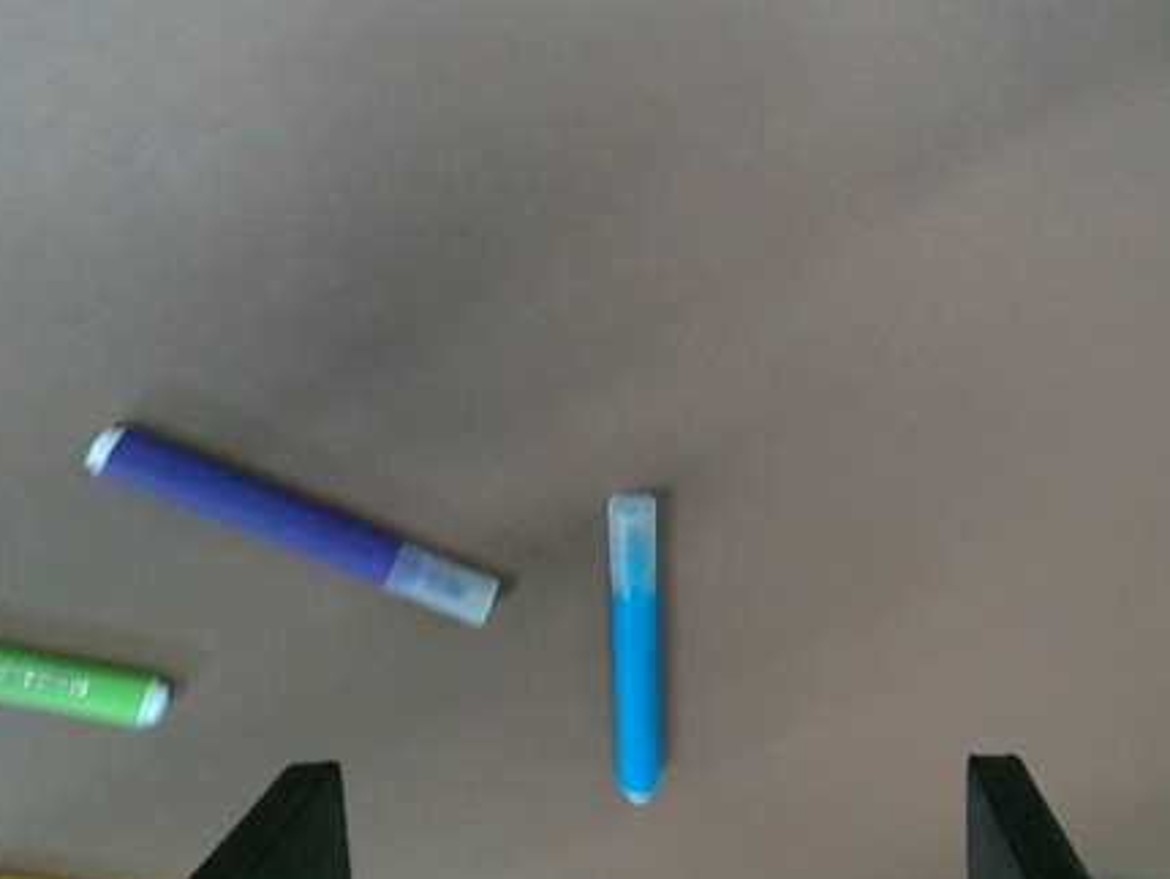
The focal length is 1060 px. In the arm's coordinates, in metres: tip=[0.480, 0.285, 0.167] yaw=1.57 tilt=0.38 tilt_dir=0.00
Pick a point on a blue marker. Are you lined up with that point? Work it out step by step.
Blue marker: at (635, 649)
Spot straight below the gripper: (683, 315)
Gap right in the picture ≈ -0.020 m
Gap up in the picture ≈ -0.122 m
Picture right, in the arm's axes = (cos(yaw), sin(yaw)) = (cos(1.57), sin(1.57)) = (0.001, 1.000)
Picture up, in the arm's axes = (-sin(yaw), cos(yaw)) = (-1.000, 0.001)
Move = gap right × picture right + gap up × picture up = -0.020 × (0.001, 1.000) + (-0.122) × (-1.000, 0.001) = (0.122, -0.020) m
New position = tip + move = (0.480, 0.285) + (0.122, -0.020) = (0.602, 0.265) m
Length of the move = √(0.122² + (-0.020)²) = 0.124 m
Lined up (within 0.02 m)? 0.124 ≥ 0.02, so no
